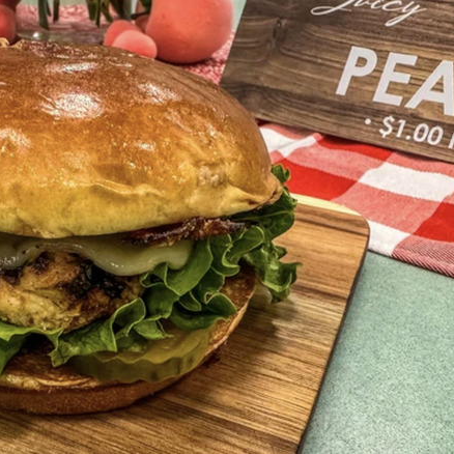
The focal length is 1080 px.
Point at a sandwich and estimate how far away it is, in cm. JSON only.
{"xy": [58, 226], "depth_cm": 28.3}
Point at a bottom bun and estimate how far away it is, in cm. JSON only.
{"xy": [91, 392], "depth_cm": 29.9}
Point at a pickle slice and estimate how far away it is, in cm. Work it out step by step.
Pixel: (149, 359)
Edge pixels: (79, 372), (209, 342)
Size in the image = √((209 − 79)² + (372 − 342)²) = 133 px
Real size ≈ 3.7 cm
Distance from the camera = focal length × real size / size in the image = 1080 × 3.7 / 133 = 30.0 cm
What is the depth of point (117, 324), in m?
0.300
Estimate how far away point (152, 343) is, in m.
0.303
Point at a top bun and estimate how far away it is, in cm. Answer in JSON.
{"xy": [66, 142], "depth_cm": 28.3}
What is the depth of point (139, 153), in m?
0.286
